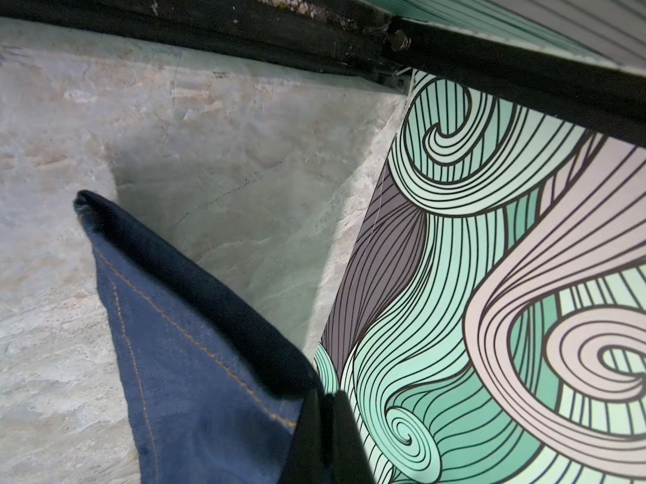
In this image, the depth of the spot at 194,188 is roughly 174 mm.
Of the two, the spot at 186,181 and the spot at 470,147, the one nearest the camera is the spot at 186,181.
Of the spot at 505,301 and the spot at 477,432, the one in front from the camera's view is the spot at 505,301.
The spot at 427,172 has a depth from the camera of 294 mm.
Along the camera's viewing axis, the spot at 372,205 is 358 mm out.
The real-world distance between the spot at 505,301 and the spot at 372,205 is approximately 178 mm.
